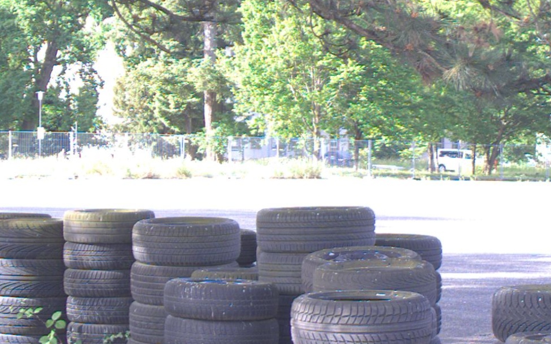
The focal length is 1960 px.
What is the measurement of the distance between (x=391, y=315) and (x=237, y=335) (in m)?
1.70

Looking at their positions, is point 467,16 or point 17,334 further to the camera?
point 17,334

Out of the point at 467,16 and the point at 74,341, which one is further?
the point at 74,341

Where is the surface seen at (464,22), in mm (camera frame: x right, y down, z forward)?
(1089, -853, 11332)

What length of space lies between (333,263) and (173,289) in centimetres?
183

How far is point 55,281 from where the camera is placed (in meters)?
12.4

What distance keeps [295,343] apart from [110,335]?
208cm

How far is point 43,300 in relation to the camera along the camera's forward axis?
12.4 m

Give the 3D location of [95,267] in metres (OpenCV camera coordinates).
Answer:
(-1.12, 0.59, 12.19)

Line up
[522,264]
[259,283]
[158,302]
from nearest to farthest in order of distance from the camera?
[259,283], [158,302], [522,264]

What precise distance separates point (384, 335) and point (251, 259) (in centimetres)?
367

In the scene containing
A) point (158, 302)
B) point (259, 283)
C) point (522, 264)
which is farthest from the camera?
point (522, 264)

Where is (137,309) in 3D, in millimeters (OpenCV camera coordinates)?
(-857, 846, 12137)

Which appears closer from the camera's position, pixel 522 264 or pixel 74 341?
pixel 74 341

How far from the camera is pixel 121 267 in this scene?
12149 mm

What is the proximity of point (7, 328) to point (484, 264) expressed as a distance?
1255 centimetres

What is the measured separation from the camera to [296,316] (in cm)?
1050

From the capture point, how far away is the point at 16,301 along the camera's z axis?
12447 millimetres

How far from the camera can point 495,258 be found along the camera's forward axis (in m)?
25.4

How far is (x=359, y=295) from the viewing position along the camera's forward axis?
917cm

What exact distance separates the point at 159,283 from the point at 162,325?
26 cm

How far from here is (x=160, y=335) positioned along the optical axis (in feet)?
38.6

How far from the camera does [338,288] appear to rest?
9.24 meters
